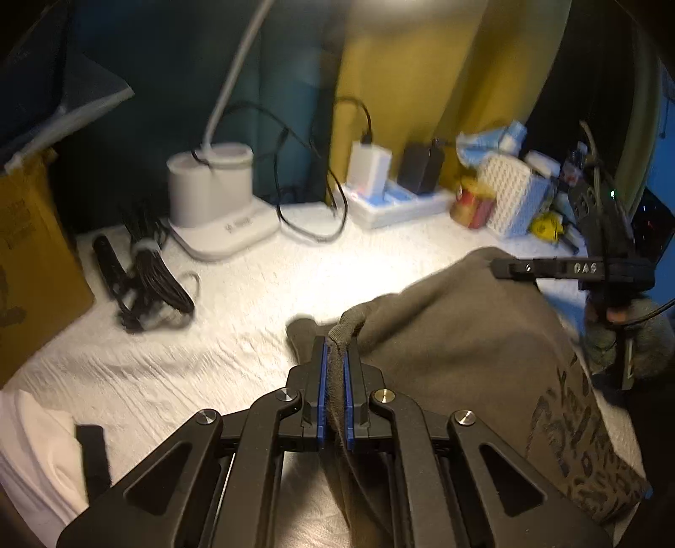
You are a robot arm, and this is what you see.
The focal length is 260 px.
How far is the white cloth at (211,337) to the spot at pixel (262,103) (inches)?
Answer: 8.3
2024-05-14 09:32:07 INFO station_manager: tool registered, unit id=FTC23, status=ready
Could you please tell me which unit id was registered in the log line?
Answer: The registered unit id is FTC23.
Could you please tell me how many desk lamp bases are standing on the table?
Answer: Just one
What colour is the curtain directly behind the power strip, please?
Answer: Mustard yellow
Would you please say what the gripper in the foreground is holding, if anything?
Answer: It is holding a piece of dark greyish-brown fabric.
